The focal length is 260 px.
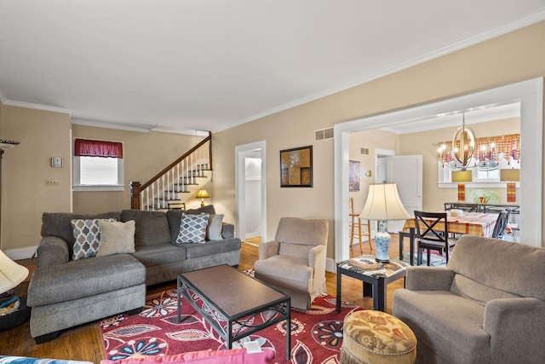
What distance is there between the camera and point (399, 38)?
2516 millimetres

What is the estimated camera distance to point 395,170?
21.4 feet

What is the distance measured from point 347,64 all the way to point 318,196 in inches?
74.3

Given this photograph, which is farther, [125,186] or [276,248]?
[125,186]

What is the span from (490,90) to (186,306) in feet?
11.9

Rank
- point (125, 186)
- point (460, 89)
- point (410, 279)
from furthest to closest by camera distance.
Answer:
point (125, 186), point (460, 89), point (410, 279)

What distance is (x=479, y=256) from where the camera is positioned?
2.08 m

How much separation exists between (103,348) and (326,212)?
117 inches

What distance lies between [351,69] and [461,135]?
7.44 feet

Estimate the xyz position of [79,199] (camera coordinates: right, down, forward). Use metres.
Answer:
(-4.05, 0.36, 5.54)

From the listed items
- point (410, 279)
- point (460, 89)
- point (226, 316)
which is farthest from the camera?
point (460, 89)

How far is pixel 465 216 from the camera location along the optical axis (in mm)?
4246

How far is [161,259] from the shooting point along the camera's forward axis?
332cm

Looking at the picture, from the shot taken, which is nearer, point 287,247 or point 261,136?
point 287,247

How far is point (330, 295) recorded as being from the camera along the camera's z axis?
3.09 meters

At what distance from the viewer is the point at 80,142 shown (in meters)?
5.50

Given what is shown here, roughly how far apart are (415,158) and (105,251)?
252 inches

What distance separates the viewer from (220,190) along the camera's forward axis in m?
6.34

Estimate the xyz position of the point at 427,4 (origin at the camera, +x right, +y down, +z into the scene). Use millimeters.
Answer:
(1189, -1363, 2029)

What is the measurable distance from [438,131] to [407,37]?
4546mm

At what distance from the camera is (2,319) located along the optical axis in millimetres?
2271

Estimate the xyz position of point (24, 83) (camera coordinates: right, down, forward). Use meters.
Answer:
(-3.33, -1.33, 3.54)

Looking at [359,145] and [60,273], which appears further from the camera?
[359,145]
